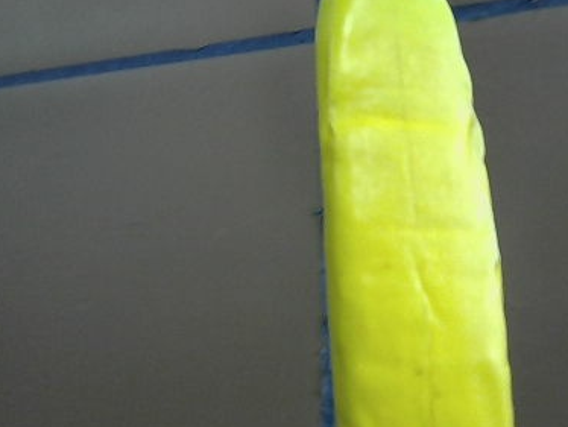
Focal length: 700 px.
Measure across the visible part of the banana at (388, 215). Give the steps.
Physical span: about 2.9 cm
Edge pixels: (326, 220), (491, 207)
Apparent span = sqrt((491 - 326)^2 + (220 - 207)^2) = 166 px
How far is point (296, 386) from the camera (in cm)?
40.9
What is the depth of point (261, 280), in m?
0.429
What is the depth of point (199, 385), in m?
0.434
